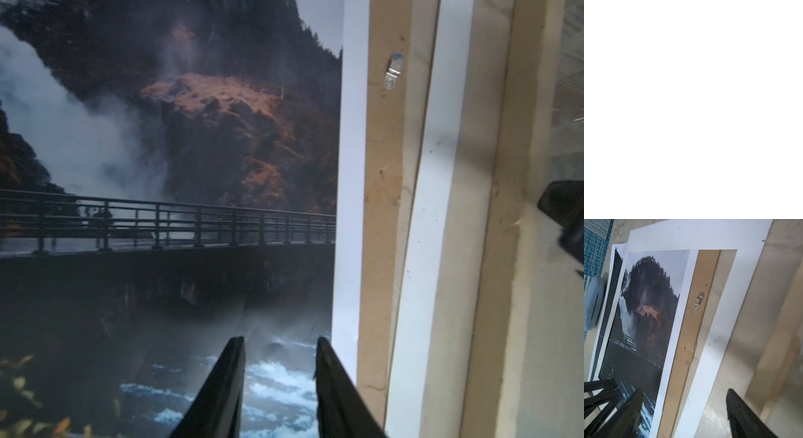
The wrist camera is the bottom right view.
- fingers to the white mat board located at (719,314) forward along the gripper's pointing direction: 7.1 cm
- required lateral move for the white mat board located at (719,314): Right
